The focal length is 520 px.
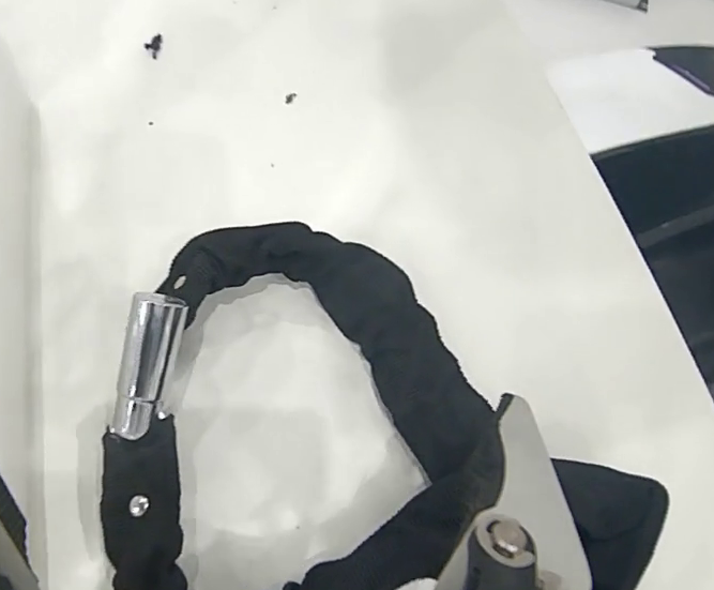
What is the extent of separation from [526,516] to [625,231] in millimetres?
203

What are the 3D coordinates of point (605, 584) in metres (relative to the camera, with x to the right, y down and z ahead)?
(0.078, 0.090, 0.166)

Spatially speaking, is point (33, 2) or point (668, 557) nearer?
point (668, 557)

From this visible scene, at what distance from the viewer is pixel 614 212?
0.267 m

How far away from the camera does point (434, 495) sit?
0.573 feet

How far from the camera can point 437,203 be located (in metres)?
0.250

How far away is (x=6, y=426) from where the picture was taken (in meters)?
0.153

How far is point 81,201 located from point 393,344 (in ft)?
0.489

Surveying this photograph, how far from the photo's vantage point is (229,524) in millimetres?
172

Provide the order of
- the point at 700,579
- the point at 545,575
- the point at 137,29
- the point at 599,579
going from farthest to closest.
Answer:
the point at 137,29
the point at 700,579
the point at 599,579
the point at 545,575

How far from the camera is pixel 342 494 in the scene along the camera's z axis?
0.186m

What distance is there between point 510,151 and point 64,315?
21.6 cm

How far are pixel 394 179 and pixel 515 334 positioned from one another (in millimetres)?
87

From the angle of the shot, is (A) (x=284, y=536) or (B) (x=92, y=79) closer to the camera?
(A) (x=284, y=536)

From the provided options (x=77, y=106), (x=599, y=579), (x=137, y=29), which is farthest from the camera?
(x=137, y=29)

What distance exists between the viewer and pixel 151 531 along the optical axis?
0.491 ft

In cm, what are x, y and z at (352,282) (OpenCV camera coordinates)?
(-0.2, -0.5, 20.0)

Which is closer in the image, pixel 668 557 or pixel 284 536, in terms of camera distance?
pixel 284 536

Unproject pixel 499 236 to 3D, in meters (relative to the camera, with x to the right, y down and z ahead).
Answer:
(0.061, -0.025, 0.249)

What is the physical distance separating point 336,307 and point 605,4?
1.288 meters

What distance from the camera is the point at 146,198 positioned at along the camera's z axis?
0.222 metres

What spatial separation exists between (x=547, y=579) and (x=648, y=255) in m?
0.597

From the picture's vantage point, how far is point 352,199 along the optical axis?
0.242m
